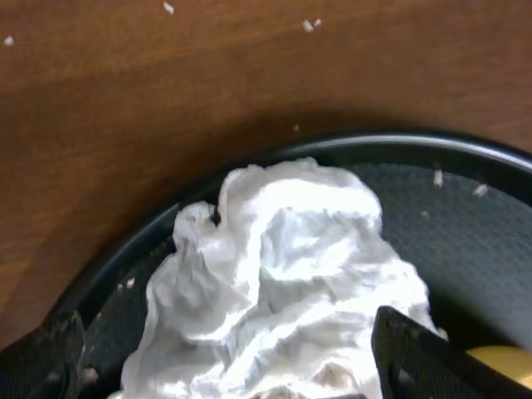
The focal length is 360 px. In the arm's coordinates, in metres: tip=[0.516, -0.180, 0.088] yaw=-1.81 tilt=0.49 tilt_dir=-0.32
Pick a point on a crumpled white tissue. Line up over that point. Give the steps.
Crumpled white tissue: at (280, 266)
Going straight down, the gripper lands at: (223, 289)
Offset right in the picture ≈ 0.024 m
Offset up in the picture ≈ 0.009 m
Picture right, in the arm's axes = (cos(yaw), sin(yaw)) = (cos(-1.81), sin(-1.81)) = (-0.237, -0.972)
Picture up, in the arm's axes = (-sin(yaw), cos(yaw)) = (0.972, -0.237)
Move = offset right × picture right + offset up × picture up = 0.024 × (-0.237, -0.972) + 0.009 × (0.972, -0.237) = (0.003, -0.025) m
New position = tip + move = (0.516, -0.180) + (0.003, -0.025) = (0.519, -0.205) m
Distance to move = √(0.003² + (-0.025)²) = 0.025 m
Lined up already (within 0.02 m)? 0.025 ≥ 0.02, so no
